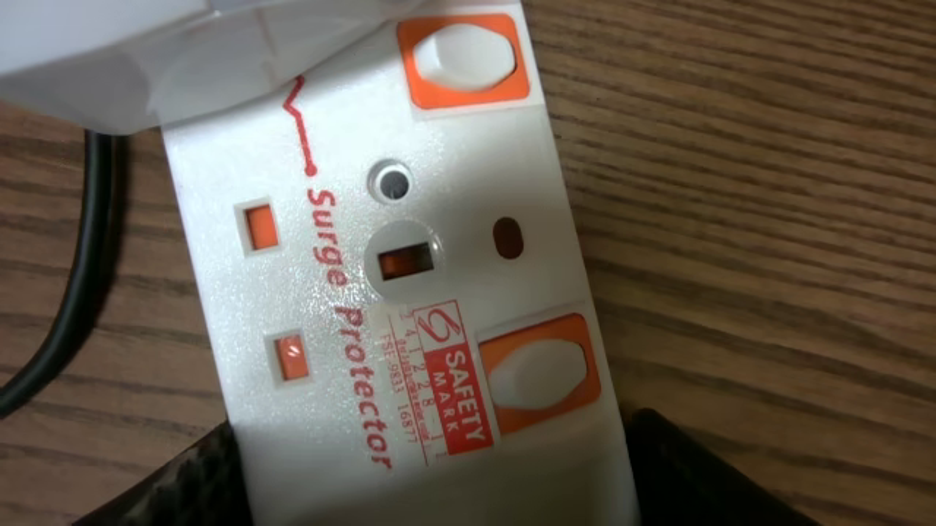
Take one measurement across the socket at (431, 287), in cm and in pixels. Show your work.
Actual size ≈ 6.3 cm
Opposite edges: (210, 340), (582, 252)
Size in the image = √((582 - 210)² + (340 - 252)²) = 382 px
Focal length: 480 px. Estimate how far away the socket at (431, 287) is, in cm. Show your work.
Depth = focal length × actual size / size in the image = 480 × 6.3 / 382 = 7.9 cm
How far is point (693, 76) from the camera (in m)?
0.102
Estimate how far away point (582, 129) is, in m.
0.103
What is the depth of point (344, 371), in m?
0.075
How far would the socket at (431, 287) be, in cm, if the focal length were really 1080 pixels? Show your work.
Depth = focal length × actual size / size in the image = 1080 × 6.3 / 382 = 17.8 cm
